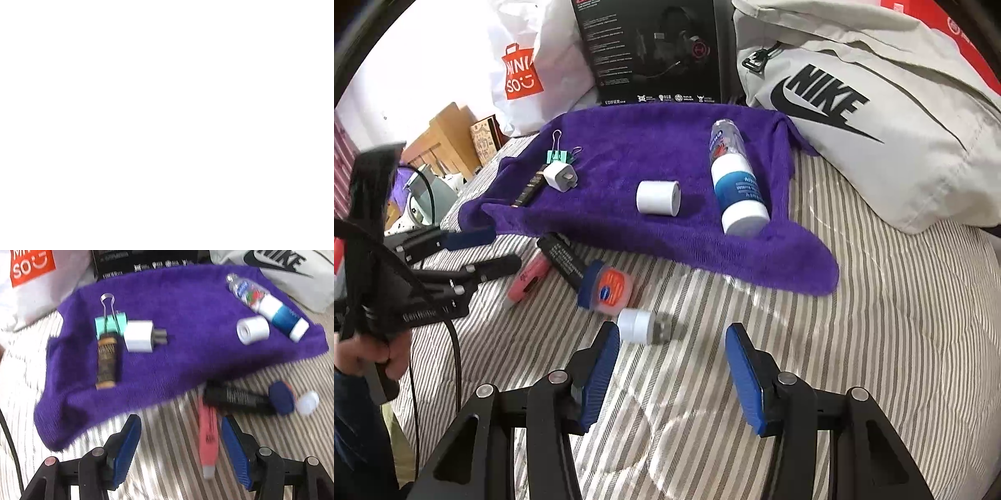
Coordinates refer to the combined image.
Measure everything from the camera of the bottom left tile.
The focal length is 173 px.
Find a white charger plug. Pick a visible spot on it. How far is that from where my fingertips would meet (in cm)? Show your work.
Where the fingertips would meet: at (181, 418), depth ≈ 13.1 cm
White charger plug: at (139, 336), depth ≈ 17.0 cm
Forward = object depth − fingertip depth = 17.0 − 13.1 = 3.9 cm
Right of the fingertips ≈ -4.3 cm
Down from the fingertips ≈ -7.4 cm
Distance = √(forward² + right² + down²) = √(3.9² + (-4.3)² + (-7.4)²) = 9.4 cm
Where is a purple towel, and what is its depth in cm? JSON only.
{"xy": [184, 314], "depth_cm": 22.8}
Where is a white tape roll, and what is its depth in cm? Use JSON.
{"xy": [253, 331], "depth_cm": 18.3}
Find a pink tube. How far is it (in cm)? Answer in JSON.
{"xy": [208, 440], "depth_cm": 13.6}
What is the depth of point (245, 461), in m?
0.070
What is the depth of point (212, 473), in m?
0.128
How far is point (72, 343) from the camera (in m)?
0.169
